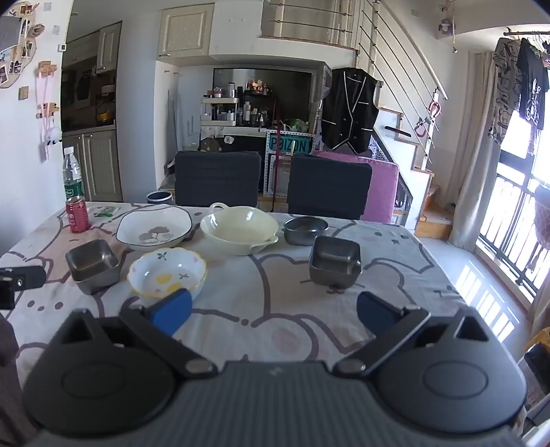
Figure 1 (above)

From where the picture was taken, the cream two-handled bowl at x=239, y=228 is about 25 inches away.
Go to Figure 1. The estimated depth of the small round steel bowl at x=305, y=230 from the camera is 26 inches.
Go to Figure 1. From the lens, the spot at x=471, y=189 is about 83 inches away.
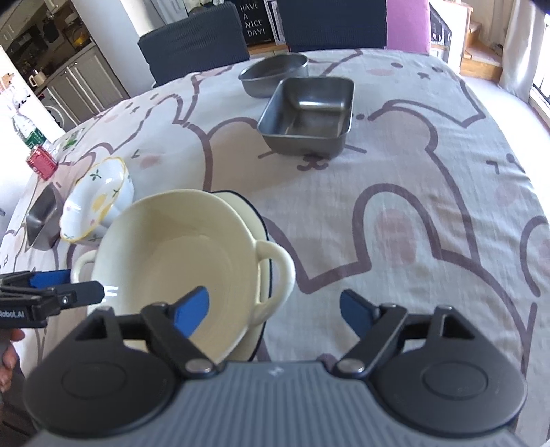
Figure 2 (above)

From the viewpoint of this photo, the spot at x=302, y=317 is 8 inches away.
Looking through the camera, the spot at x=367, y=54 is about 16 inches away.
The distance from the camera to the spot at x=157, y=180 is 13 inches.
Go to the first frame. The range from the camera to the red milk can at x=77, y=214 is 21 inches.
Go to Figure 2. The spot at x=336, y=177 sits 11 inches from the camera.
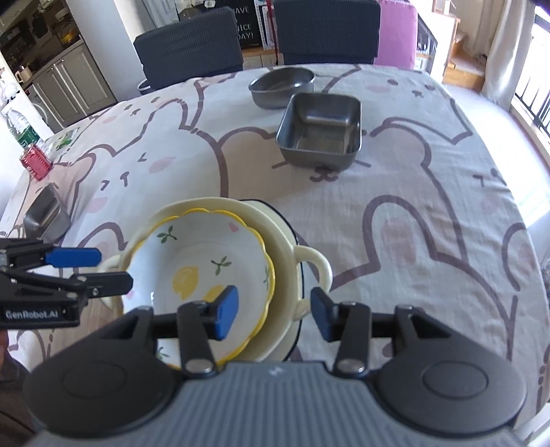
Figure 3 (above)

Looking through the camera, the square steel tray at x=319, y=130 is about 14 inches away.
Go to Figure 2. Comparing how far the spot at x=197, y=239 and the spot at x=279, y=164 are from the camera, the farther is the spot at x=279, y=164.
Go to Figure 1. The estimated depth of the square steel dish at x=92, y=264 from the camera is 18 inches.
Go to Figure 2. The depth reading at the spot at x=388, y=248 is 9 inches.
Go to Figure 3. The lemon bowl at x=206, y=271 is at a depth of 10 inches.
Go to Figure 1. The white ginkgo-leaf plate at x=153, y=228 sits 24 inches from the camera.
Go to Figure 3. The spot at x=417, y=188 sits 12 inches from the camera.
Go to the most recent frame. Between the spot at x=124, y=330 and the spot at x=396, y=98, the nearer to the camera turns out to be the spot at x=124, y=330.
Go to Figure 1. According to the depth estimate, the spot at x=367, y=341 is 14 inches from the camera.
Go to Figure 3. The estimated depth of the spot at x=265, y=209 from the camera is 10 inches.
